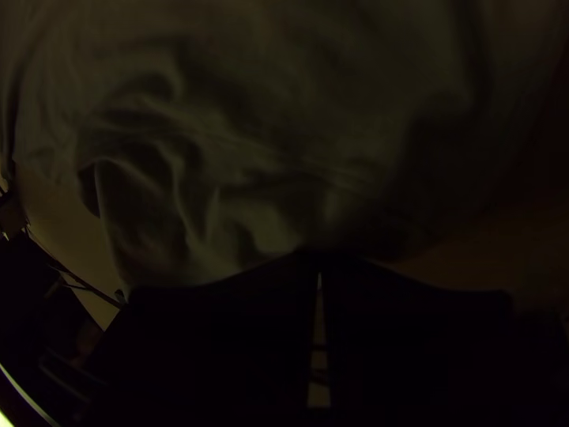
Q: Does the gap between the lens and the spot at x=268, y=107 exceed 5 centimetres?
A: yes
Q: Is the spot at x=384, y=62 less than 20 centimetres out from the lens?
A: yes
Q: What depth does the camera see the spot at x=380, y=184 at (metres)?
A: 0.095 metres
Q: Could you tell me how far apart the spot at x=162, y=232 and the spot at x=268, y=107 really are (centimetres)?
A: 7.5 centimetres
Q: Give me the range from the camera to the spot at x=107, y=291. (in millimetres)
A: 269 millimetres
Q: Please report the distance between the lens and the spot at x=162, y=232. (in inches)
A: 4.7 inches
